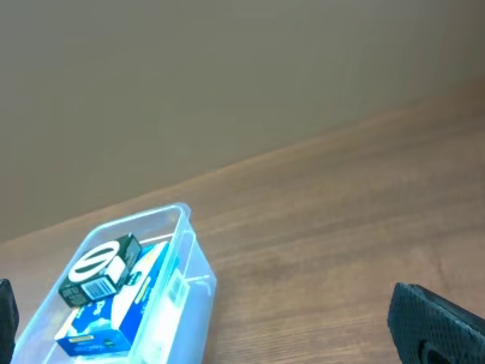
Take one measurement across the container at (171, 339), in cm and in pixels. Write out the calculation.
Physical size: about 16.4 cm
Edge pixels: (52, 288), (215, 288)
Size in pixels = 215 - 52 = 163 px
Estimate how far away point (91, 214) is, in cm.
74.7
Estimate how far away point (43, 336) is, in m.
0.35
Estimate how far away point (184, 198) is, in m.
0.65
